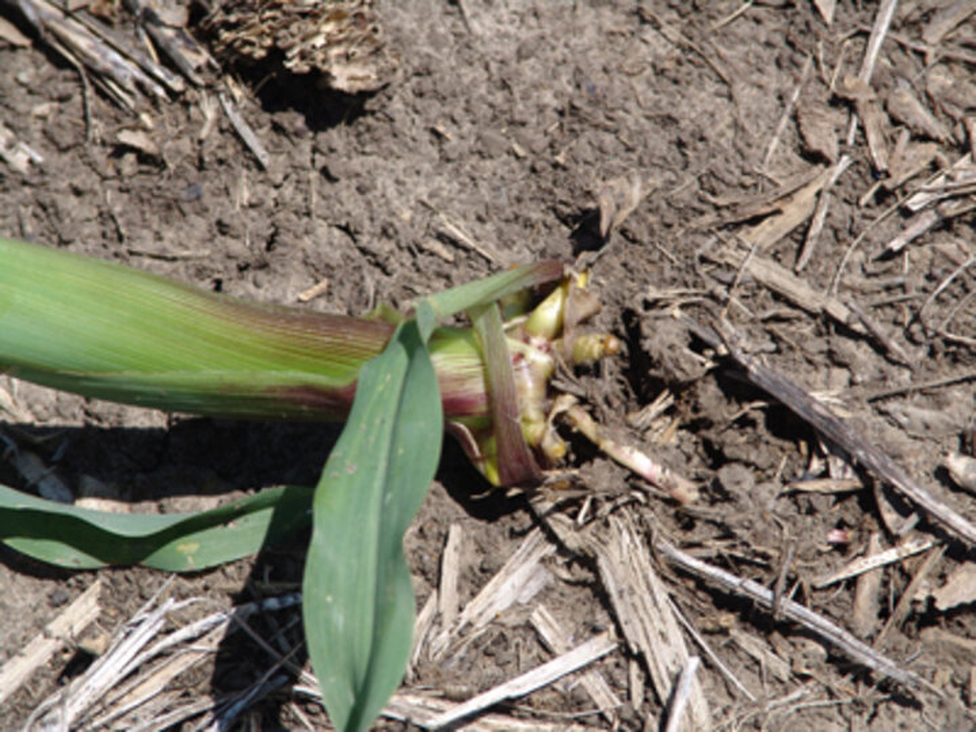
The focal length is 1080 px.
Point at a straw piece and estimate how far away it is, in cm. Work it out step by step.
Pixel: (796, 616)
Endpoints: (655, 542), (937, 692)
Apparent size = √((937 - 655)² + (692 - 542)²) = 319 px
Actual size ≈ 8.3 cm
Depth = focal length · actual size / apparent size = 1080 · 8.3 / 319 = 28.1 cm
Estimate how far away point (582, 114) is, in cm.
29.9
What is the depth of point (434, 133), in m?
0.301
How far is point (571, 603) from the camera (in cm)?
28.8
